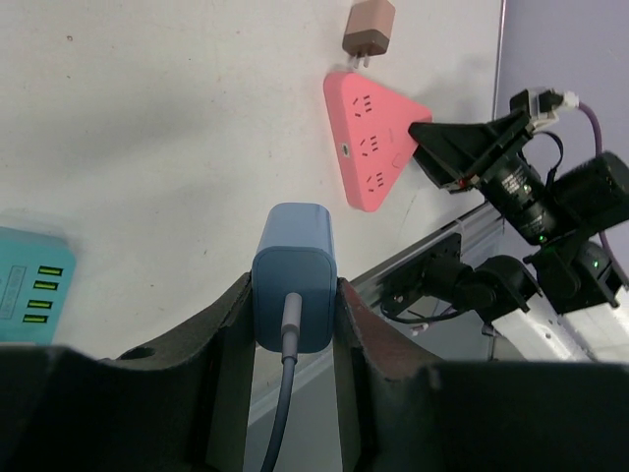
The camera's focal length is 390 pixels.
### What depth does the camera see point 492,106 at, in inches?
25.1 inches.

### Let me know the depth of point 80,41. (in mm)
241 millimetres.

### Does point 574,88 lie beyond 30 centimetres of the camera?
Yes.

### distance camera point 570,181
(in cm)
39.1 centimetres.

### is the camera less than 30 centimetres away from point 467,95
No.

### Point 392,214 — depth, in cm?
51.6 centimetres.

